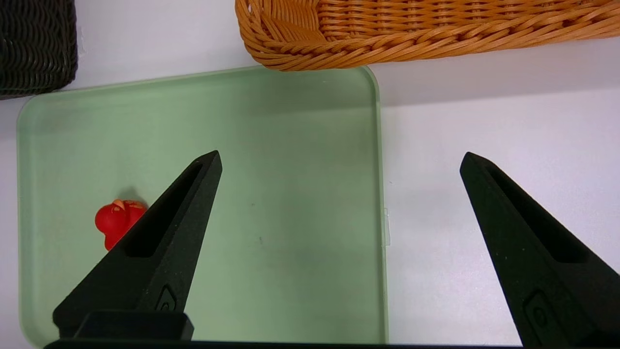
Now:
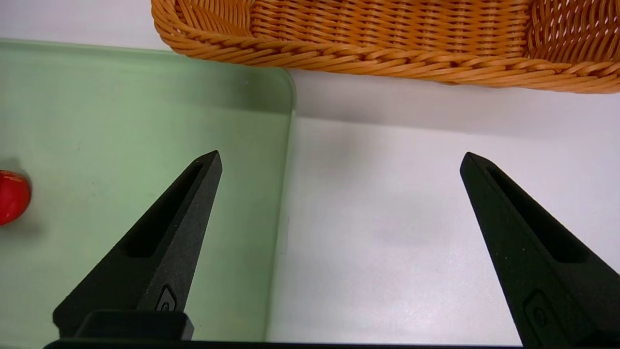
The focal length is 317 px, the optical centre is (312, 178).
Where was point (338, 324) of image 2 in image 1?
[453, 306]
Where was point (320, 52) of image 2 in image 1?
[414, 41]
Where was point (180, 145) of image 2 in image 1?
[269, 153]
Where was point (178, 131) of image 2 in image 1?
[265, 141]
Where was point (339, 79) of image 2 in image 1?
[415, 61]
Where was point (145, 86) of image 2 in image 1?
[227, 104]
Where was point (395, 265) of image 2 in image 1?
hidden
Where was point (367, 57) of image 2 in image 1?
[465, 36]
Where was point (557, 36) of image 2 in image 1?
out of view
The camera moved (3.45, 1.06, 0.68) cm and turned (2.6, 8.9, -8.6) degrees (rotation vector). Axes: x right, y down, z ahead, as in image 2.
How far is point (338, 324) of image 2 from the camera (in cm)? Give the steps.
Same point in image 1: (453, 306)
Lens distortion: small
Corrected for the turn = (453, 306) rotated by (-2.6, -8.9, 8.6) degrees = (379, 332)
Shift in x = 379 - 338 = 41 px
Pixels from centre = 379 - 312 = 67 px
Depth = (focal length · move right - pixels from centre · move ahead) / shift = (317 · 3.45 - 67 · 0.68) / 41 = (1093.65 - 45.56) / 41 = 1048.09 / 41 = 25.6 cm
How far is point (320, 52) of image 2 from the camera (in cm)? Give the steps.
Same point in image 1: (414, 41)
Lens distortion: small
Corrected for the turn = (414, 41) rotated by (-2.6, -8.9, 8.6) degrees = (378, 75)
Shift in x = 378 - 320 = 58 px
Pixels from centre = 378 - 312 = 66 px
Depth = (focal length · move right - pixels from centre · move ahead) / shift = (317 · 3.45 - 66 · 0.68) / 58 = (1093.65 - 44.88) / 58 = 1048.77 / 58 = 18.1 cm
